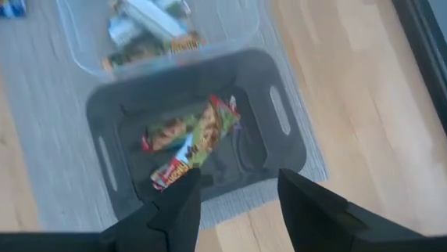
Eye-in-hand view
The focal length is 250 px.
(1) How far is the dark tray seen at <275, 117> beyond where the jaws currently end, along the gripper axis? I need it in centimetres.
Solution: 18.8 centimeters
(2) Say whether the arm needs to shift left or right to align with the dark tray seen at <275, 117>.
Solution: Right
